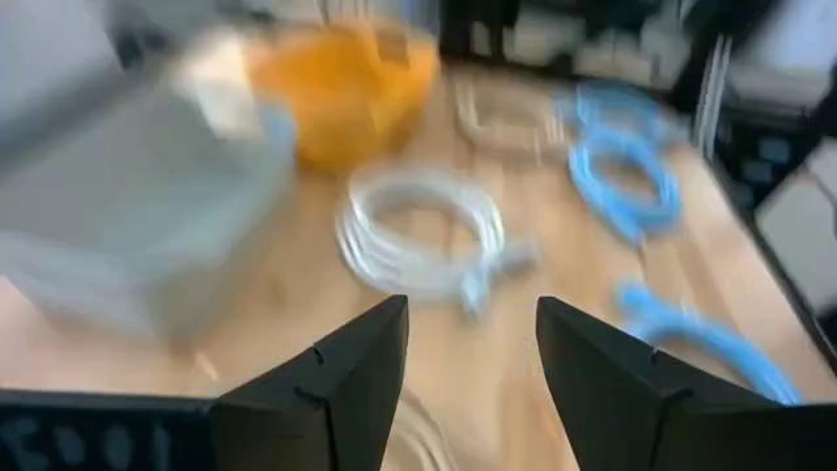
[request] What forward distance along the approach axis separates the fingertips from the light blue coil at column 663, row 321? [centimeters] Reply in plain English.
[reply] The approach depth from the fingertips to the light blue coil at column 663, row 321 is about 15.1cm.
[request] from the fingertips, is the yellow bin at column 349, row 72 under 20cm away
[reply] No
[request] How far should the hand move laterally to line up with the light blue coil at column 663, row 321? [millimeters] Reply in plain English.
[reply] Compared with the fingertips, the light blue coil at column 663, row 321 sits off to the side by 151mm right.
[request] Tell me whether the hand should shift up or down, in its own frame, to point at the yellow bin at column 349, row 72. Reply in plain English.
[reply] In the gripper's frame, the vertical direction toward the yellow bin at column 349, row 72 is up.
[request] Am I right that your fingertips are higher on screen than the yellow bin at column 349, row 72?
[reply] No.
